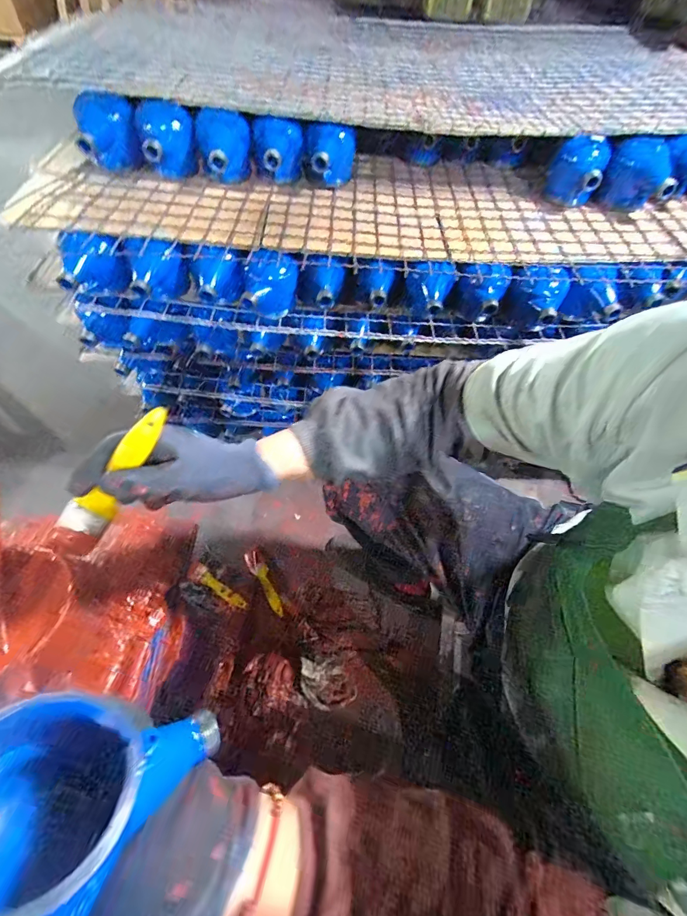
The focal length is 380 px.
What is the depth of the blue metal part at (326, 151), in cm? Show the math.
Opposite edges: (330, 123), (330, 188)
True size across the line of sight ≈ 10.2 cm
Size in the image = 188 - 123 = 65 px
Distance from the camera = focal length × true size / size in the image = 380 × 10.2 / 65 = 59.6 cm
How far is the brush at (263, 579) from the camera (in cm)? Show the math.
Opposite edges: (249, 550), (283, 617)
True size across the line of sight ≈ 15.6 cm
Size in the image = √((283 - 249)² + (617 - 550)²) = 75 px
Distance from the camera = focal length × true size / size in the image = 380 × 15.6 / 75 = 79.0 cm
